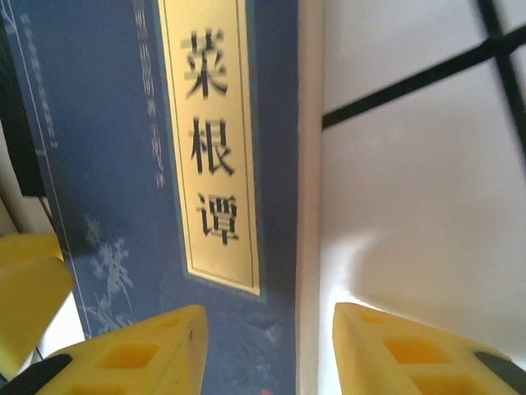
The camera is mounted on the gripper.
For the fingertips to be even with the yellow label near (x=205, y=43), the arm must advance 1.2 inches.
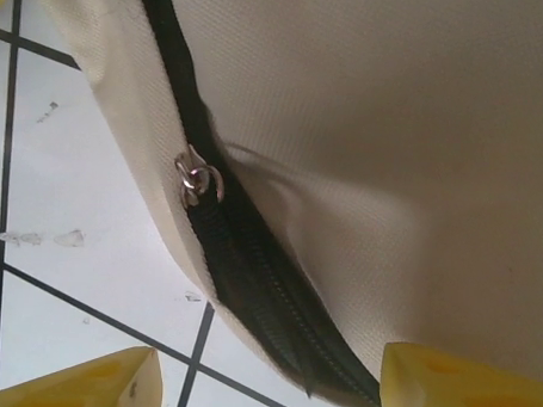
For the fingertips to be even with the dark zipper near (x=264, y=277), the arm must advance 1.3 inches.
